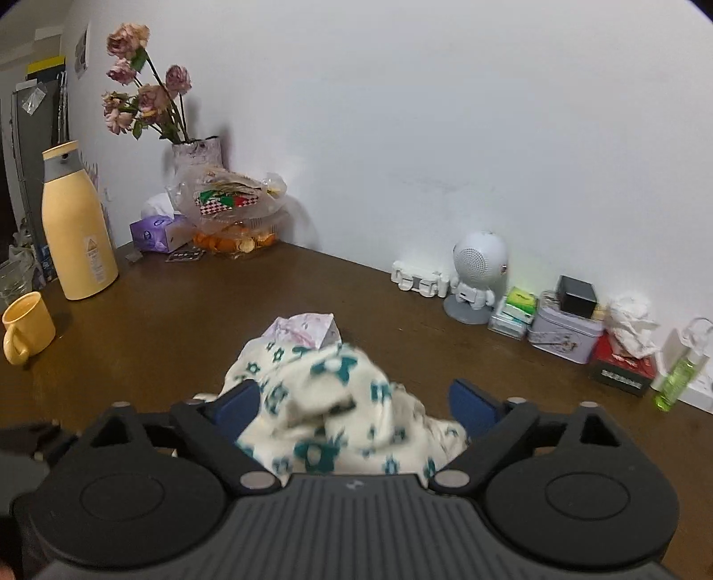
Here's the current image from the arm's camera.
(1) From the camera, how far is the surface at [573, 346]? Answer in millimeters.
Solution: 365 millimeters
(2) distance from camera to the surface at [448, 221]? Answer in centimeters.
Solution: 46.7 centimeters
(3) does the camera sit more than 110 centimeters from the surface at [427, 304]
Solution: no
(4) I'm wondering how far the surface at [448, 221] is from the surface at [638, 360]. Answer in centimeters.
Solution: 34.0 centimeters
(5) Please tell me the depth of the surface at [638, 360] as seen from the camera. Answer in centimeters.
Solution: 31.8 centimeters
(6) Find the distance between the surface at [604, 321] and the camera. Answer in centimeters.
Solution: 36.4 centimeters
